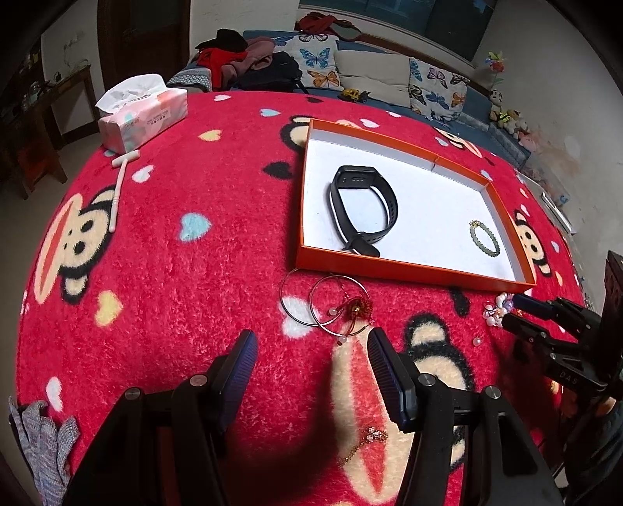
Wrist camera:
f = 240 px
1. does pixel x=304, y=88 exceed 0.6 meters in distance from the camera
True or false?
True.
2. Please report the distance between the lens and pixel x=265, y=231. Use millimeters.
198 millimeters.
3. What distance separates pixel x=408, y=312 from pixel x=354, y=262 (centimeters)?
6.5 centimeters.
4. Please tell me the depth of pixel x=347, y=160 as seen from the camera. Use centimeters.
26.2 centimeters.
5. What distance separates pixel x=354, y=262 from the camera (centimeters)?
17.1 centimeters.
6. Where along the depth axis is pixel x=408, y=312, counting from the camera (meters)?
0.185 meters.
